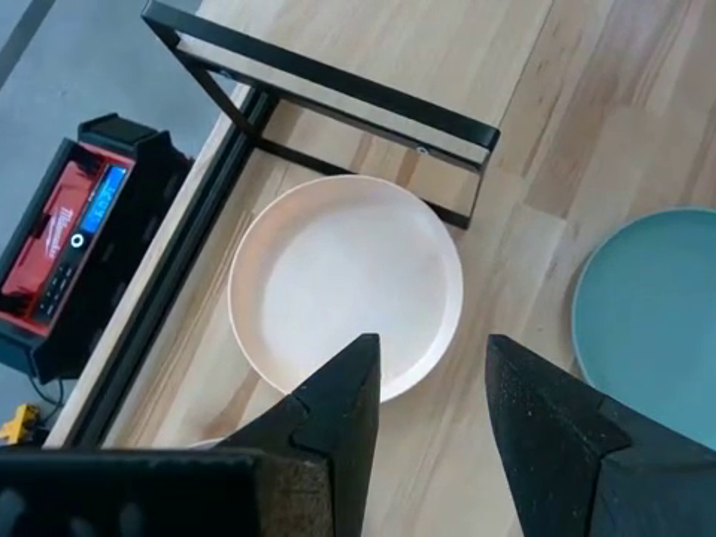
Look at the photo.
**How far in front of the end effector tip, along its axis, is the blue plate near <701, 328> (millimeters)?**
Roughly 241 mm ahead of the tips.

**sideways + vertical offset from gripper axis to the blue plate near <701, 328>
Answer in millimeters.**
Move the gripper 228 mm to the right and 114 mm down.

